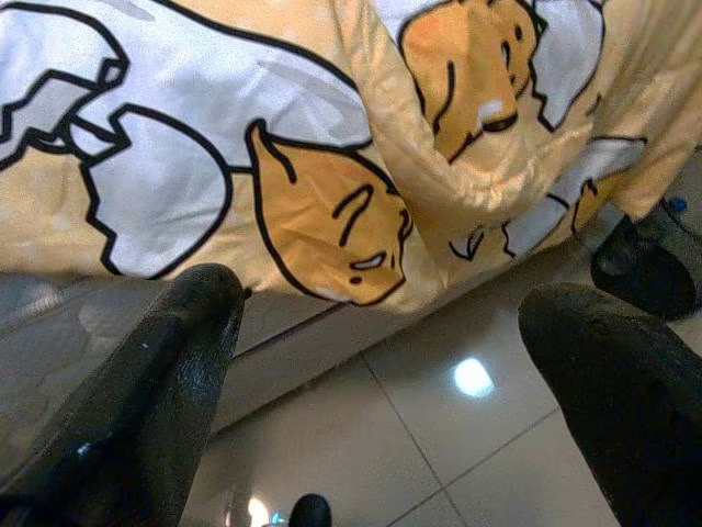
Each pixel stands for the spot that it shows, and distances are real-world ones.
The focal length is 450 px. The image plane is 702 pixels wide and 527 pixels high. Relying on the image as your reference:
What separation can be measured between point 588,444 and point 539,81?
1.260ft

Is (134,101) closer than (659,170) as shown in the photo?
Yes

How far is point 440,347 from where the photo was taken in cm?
82.3

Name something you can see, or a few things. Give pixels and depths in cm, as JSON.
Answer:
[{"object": "blanket", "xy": [330, 166], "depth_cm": 30.5}]

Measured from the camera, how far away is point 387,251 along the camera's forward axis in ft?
1.143

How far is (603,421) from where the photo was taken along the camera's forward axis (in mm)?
77

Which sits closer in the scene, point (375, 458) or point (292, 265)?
point (292, 265)

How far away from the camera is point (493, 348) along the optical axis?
82.4 centimetres

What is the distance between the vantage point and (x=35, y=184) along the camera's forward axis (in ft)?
0.873

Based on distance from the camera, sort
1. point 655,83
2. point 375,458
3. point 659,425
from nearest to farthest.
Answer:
1. point 659,425
2. point 655,83
3. point 375,458

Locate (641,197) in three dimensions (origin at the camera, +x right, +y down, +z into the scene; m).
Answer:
(0.422, -0.094, 0.639)

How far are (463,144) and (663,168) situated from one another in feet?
1.370

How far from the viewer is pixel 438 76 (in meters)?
0.338

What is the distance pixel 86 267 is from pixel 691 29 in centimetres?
61.6

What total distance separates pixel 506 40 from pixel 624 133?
0.258 m

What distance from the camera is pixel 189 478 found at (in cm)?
7.7

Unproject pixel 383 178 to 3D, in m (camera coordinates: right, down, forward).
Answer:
(0.025, -0.059, 0.319)

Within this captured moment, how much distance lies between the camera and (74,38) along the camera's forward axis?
0.878ft
